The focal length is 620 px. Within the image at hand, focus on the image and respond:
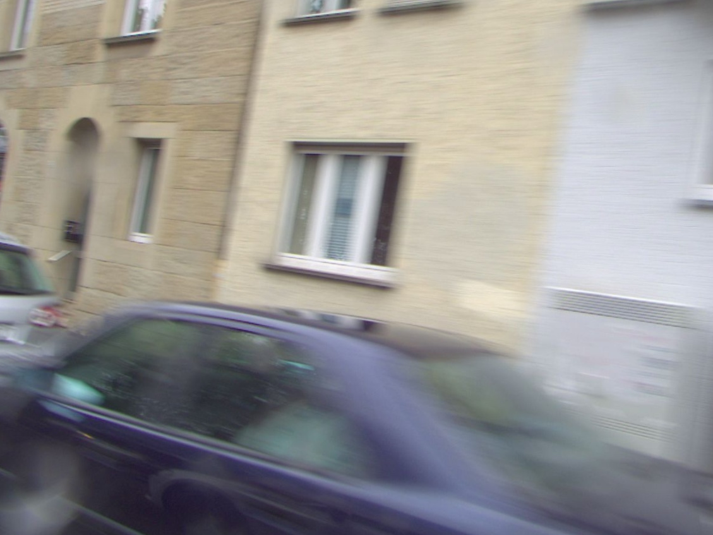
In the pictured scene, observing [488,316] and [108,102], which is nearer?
[488,316]

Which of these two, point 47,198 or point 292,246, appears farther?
point 47,198

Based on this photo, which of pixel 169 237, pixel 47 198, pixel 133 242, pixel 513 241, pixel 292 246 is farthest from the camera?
pixel 47 198

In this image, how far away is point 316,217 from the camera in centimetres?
822

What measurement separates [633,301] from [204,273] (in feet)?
19.6

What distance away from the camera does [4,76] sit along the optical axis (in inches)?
514

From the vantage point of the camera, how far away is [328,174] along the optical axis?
821 centimetres

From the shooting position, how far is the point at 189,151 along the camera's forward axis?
9544mm

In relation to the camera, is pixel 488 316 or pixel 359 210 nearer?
pixel 488 316

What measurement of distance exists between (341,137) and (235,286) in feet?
8.07

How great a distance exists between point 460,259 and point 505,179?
954mm

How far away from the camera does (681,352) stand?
492cm

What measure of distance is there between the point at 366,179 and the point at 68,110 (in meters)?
6.58

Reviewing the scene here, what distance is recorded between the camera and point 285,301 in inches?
320

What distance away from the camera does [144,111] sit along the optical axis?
33.6 feet

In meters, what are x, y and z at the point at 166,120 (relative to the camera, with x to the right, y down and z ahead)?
(-2.91, -2.18, 9.95)

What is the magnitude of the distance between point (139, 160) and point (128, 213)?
2.79 ft

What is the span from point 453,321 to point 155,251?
16.9 feet

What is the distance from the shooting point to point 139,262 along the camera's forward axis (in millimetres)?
9928

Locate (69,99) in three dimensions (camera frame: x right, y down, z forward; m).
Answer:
(-5.06, -2.85, 11.60)

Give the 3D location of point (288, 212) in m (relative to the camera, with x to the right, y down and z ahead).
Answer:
(-0.90, -0.71, 8.54)

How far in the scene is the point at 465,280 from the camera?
6.69m

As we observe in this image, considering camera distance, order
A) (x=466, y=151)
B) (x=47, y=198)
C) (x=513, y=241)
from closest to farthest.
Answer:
(x=513, y=241) → (x=466, y=151) → (x=47, y=198)
